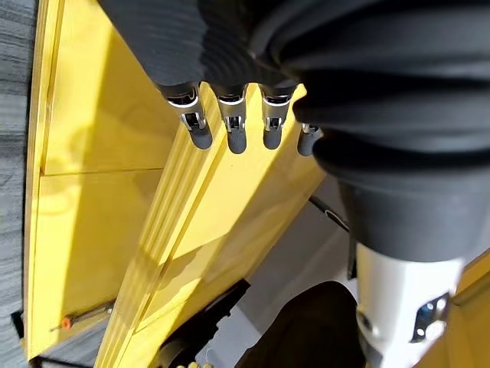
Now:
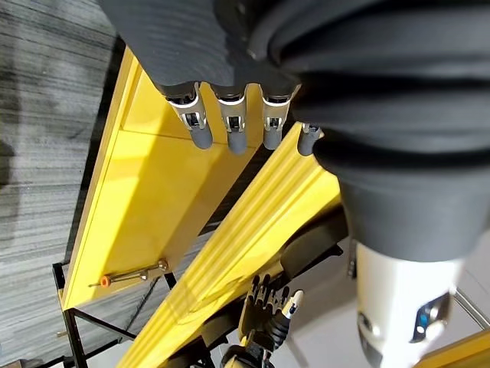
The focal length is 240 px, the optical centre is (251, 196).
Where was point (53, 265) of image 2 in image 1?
[12, 315]
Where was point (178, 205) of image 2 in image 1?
[128, 233]
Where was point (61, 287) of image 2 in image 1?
[22, 336]
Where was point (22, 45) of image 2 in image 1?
out of view
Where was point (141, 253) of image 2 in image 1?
[100, 286]
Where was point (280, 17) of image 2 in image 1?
on the gripper
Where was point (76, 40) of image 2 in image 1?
out of view
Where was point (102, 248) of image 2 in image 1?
[54, 290]
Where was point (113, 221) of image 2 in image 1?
[59, 261]
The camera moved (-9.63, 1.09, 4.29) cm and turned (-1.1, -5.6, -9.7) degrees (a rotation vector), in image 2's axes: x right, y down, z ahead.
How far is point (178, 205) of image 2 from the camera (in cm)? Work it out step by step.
Same point in image 1: (128, 233)
Lens distortion: small
With the camera's turn undone = (128, 233) rotated by (1.1, 5.6, 9.7) degrees = (153, 208)
Disparity in x = 153 - 178 = -25 px
Pixels from centre = 153 - 251 = -98 px
Depth = (focal length * move right - pixels from centre * move ahead) / disparity = (240 * (-9.63) - (-98) * 4.29) / (-25) = (-2311.2 - (-420.42)) / (-25) = -1890.78 / (-25) = 75.6 cm
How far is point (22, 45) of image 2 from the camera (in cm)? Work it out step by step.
Same point in image 1: out of view, so can't triangulate
Estimated depth ~ 44.1 cm
